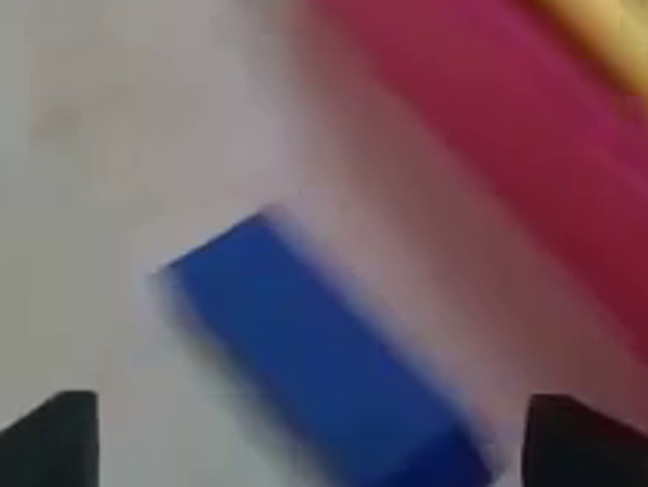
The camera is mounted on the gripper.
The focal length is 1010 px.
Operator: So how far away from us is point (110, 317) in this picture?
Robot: 14.9 cm
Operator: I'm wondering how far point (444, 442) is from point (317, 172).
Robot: 5.3 cm
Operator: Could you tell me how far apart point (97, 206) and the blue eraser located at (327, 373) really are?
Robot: 5.0 cm
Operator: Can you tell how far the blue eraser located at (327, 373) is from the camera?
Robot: 14.0 cm
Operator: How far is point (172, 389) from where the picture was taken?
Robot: 14.2 cm
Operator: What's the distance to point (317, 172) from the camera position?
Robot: 16.6 cm
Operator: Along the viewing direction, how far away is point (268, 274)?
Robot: 15.0 cm
